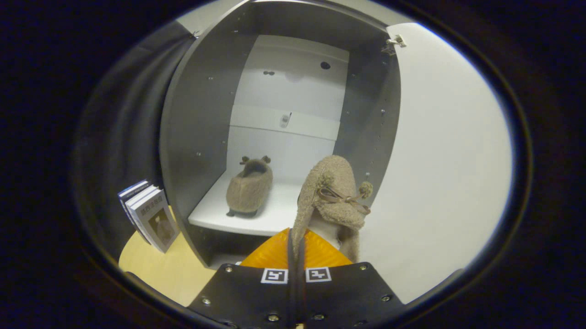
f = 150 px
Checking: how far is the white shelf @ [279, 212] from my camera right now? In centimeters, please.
That's 26.8 centimeters.

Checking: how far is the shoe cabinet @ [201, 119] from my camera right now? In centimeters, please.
That's 21.0 centimeters.

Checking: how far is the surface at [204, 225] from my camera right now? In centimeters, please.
That's 19.2 centimeters.

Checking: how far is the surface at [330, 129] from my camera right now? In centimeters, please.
That's 45.6 centimeters.

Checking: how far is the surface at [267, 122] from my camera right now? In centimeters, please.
That's 41.8 centimeters.

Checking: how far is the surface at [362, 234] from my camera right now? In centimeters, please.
That's 27.1 centimeters.

